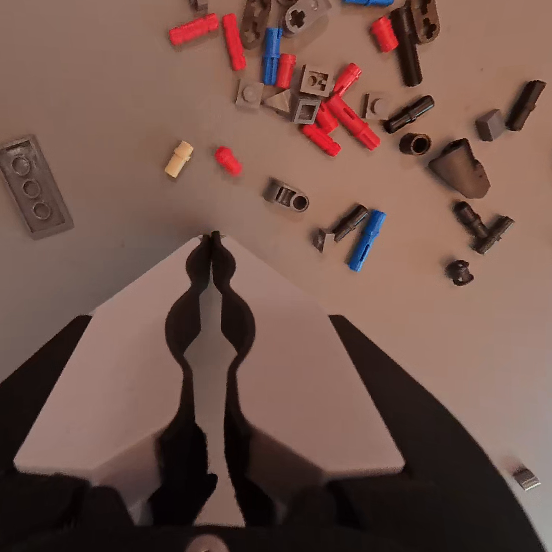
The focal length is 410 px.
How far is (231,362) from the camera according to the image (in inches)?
6.81

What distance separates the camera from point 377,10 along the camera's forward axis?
0.138 metres

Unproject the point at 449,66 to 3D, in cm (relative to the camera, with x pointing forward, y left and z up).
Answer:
(15.0, -5.6, 7.0)

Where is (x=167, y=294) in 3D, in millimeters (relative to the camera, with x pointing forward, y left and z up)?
(98, 28, -5)

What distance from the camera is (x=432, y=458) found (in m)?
0.070

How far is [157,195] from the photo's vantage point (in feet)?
0.470

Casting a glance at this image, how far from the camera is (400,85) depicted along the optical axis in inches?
5.85

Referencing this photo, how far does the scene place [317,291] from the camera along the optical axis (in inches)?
6.74

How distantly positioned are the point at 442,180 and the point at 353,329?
0.094m

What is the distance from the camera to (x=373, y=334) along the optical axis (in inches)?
7.25

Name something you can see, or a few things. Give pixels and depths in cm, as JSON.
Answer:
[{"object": "short red pin", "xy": [228, 159], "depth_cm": 14.0}, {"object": "tan pin", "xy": [179, 159], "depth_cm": 13.6}, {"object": "grey three-hole plate", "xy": [32, 185], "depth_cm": 13.1}]

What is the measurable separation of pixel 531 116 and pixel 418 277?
0.068m

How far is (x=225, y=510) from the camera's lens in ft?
0.673
